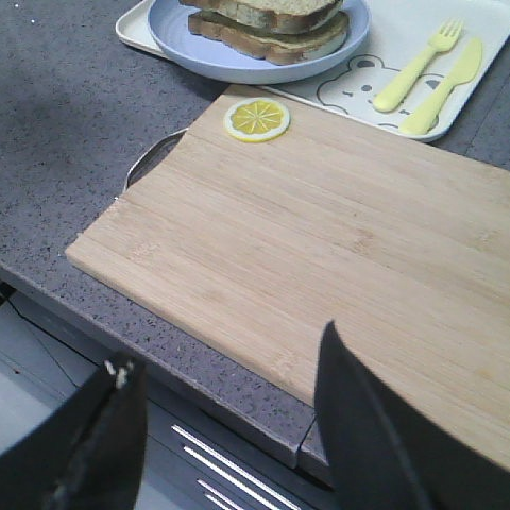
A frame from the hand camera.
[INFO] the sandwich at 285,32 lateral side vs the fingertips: Right
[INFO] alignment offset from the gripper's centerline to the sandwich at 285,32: Right: 5.7 cm, up: 8.2 cm
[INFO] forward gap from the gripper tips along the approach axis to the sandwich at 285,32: 42.8 cm
